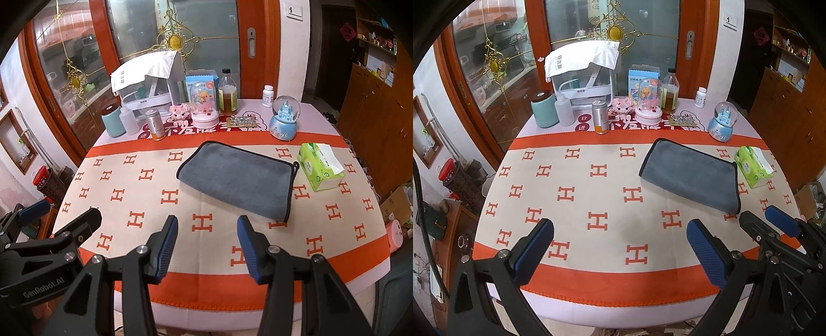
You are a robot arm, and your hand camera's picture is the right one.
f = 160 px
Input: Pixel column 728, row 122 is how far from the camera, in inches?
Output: 18.1 in
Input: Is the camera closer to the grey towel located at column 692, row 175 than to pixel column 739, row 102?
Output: yes
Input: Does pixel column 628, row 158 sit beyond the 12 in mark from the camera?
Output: yes
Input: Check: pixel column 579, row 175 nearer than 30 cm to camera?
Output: no
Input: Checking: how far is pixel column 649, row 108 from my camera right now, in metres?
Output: 0.548 m
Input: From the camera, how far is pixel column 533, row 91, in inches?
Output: 30.0 in
